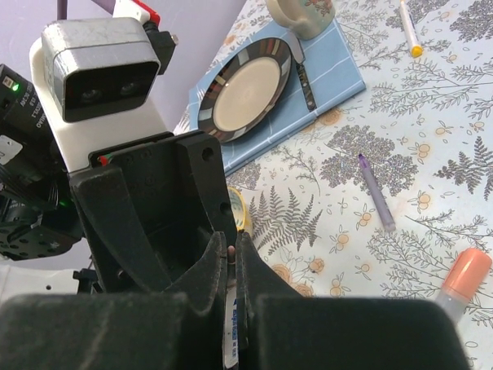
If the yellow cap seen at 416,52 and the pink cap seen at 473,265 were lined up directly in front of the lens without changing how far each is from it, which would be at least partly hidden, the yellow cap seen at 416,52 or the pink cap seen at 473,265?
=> the yellow cap
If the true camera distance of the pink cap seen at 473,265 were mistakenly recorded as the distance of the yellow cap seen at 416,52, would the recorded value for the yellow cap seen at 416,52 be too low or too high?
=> too low
